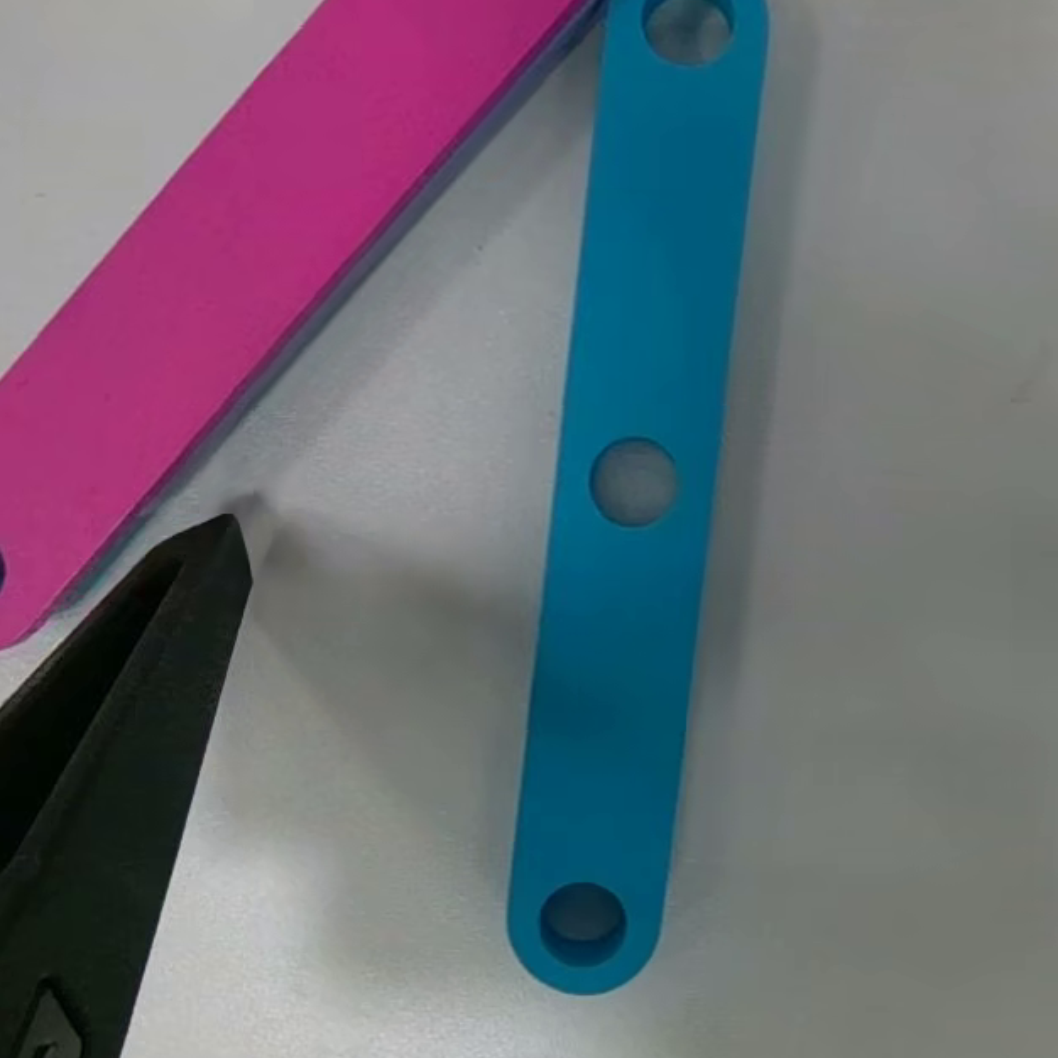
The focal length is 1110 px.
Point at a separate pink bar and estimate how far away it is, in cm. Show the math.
Position in the image: (416, 46)
Opposite edges: (151, 204), (297, 335)
Size in pixels = √((297 - 151)² + (335 - 204)²) = 196 px
Actual size ≈ 2.1 cm
Depth = focal length × actual size / size in pixels = 1110 × 2.1 / 196 = 11.9 cm
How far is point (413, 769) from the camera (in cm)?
13.5
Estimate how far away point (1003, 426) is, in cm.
13.1
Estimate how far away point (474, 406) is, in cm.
13.2
